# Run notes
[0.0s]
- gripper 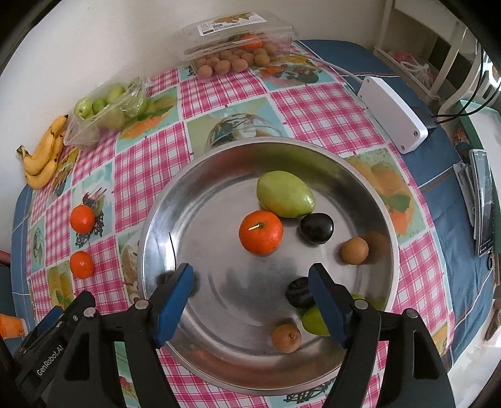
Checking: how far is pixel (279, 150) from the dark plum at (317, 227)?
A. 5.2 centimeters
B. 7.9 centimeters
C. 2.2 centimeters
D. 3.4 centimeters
B
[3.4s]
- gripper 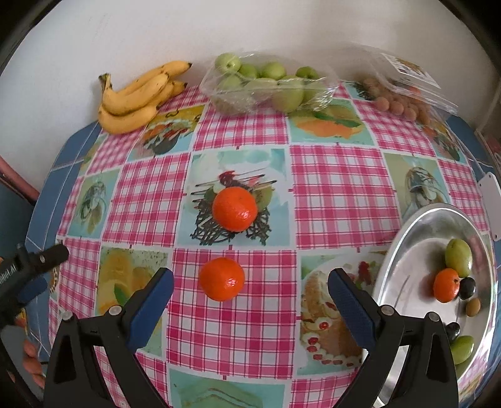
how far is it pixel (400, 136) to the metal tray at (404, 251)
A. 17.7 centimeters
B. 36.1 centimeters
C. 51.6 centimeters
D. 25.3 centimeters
A
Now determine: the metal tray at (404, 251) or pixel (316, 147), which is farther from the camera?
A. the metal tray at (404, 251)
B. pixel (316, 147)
B
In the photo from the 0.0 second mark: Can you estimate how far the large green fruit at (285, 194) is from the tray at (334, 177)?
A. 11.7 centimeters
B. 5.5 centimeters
B
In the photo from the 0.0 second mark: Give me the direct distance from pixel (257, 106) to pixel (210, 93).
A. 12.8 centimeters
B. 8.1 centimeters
B
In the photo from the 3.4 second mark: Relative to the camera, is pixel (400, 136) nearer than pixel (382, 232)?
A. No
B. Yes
A
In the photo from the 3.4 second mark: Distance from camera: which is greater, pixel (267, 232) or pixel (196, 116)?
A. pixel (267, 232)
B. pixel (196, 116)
B
